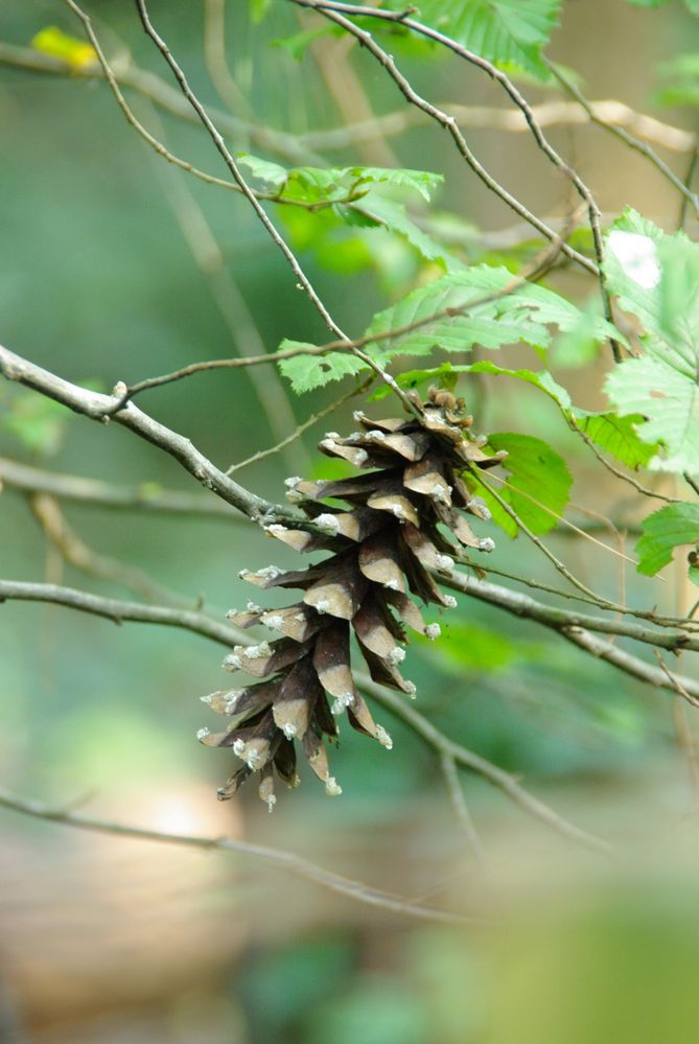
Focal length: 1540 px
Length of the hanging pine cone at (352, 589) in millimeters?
Approximately 119 millimetres
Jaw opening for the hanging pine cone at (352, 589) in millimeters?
Approximately 52 millimetres
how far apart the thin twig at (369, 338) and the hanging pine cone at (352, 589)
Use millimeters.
Approximately 70 millimetres
